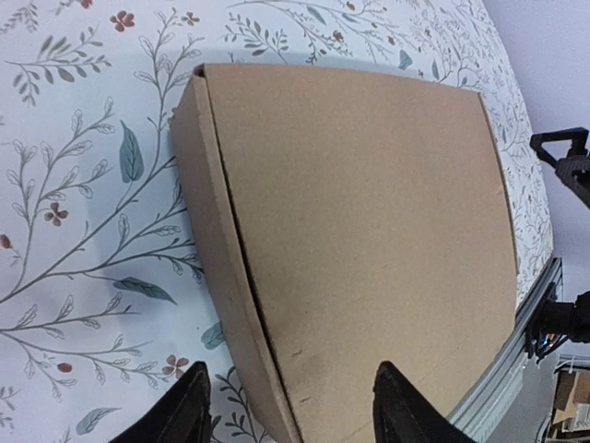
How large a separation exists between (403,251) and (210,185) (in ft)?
0.34

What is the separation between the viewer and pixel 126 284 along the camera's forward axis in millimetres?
145

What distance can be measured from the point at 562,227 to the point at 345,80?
69.6cm

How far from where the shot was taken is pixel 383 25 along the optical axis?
277mm

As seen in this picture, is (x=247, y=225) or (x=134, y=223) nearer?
(x=247, y=225)

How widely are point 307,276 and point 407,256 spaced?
0.212 feet

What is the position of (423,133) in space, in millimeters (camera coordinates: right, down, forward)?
(82, -52, 180)

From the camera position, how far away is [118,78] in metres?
0.15

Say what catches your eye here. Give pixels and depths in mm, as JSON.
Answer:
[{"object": "lid", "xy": [359, 212], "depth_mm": 144}]

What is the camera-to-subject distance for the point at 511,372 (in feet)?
1.20

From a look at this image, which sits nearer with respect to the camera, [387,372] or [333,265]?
[387,372]

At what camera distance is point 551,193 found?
0.52 meters

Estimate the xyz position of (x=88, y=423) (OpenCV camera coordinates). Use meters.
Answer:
(-0.111, 0.113, 0.121)

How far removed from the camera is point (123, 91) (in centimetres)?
15.2

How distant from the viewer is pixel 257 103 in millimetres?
123

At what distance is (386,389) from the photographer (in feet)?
0.25

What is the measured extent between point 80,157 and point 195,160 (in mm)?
73

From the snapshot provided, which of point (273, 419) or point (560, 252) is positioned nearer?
point (273, 419)
